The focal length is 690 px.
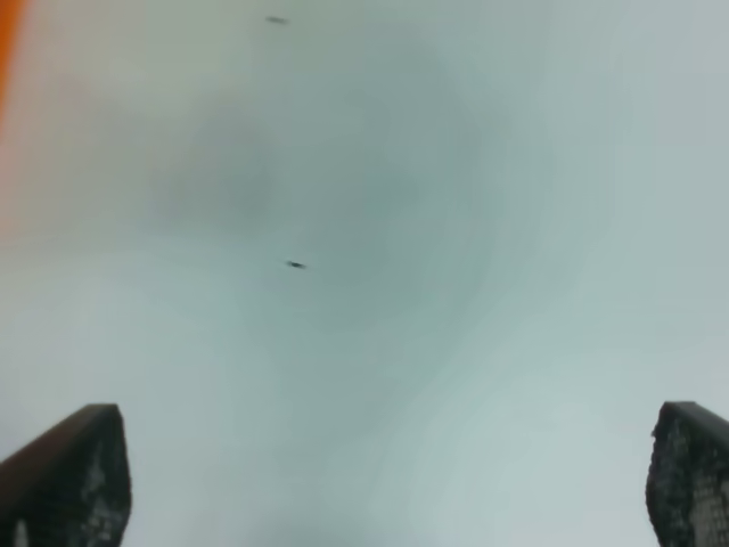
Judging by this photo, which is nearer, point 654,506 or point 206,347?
point 654,506

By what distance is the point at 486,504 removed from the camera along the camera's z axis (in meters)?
0.371

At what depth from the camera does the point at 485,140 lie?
1.199 ft

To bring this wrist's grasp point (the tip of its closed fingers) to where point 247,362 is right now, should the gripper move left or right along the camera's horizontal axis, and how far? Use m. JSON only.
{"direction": "left", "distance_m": 0.064}

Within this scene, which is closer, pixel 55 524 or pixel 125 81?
pixel 55 524

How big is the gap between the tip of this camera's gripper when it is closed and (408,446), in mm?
255

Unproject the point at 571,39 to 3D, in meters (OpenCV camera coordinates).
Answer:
(0.107, -0.123, 0.368)

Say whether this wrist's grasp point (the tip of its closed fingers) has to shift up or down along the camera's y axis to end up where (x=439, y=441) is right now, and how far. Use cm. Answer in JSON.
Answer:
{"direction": "down", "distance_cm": 5.9}

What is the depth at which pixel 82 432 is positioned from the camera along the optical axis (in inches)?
4.25

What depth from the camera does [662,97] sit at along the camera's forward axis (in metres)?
0.372

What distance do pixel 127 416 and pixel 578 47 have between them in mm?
302

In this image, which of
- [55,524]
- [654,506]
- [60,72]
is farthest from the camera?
[60,72]

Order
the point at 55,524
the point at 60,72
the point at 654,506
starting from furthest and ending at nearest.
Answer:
the point at 60,72 > the point at 654,506 > the point at 55,524

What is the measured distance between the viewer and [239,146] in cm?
35.6

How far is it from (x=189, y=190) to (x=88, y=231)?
0.054 m

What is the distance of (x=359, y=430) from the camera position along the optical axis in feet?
1.198

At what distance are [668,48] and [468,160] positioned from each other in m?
0.122

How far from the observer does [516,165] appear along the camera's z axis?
1.204ft

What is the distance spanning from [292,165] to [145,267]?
0.091 meters

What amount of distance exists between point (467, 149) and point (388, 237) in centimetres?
6.2

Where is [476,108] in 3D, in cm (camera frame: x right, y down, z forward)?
(5.7, -8.7, 36.5)

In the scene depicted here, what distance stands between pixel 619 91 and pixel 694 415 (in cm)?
29.5

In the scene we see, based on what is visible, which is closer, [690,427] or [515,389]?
[690,427]

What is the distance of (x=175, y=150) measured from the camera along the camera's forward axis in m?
0.353

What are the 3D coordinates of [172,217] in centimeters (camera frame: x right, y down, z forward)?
(-9.9, -2.9, 35.4)

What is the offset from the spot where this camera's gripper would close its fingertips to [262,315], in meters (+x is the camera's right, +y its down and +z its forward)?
(-0.057, -0.009, 0.239)

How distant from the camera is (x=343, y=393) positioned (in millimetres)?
364
